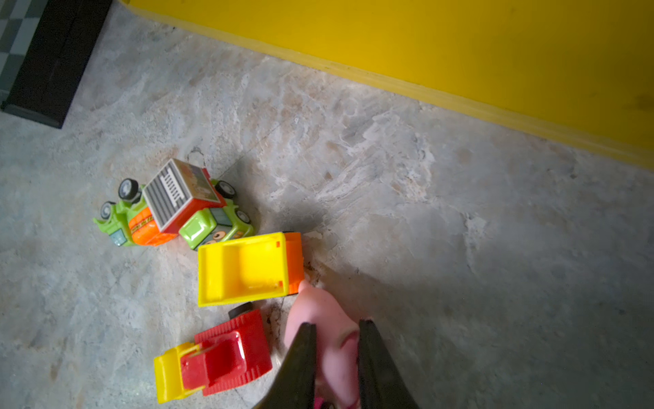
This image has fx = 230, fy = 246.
how much do we shift the wrist sideways to center the fingers on the yellow dump truck at pixel 247,269
A) 4 centimeters to the left
B) 4 centimeters to the right
=> A
What forward distance along the gripper's axis separates the fingertips from the green truck at pixel 176,198?
A) 4 centimeters
B) 8 centimeters
=> A
Please say if the red bulldozer at pixel 220,357 is on the left or right of the tool.
A) left
B) right
=> A
I want to know how far the red bulldozer at pixel 220,357 is from the camera.
A) 22 centimeters
B) 10 centimeters
=> B
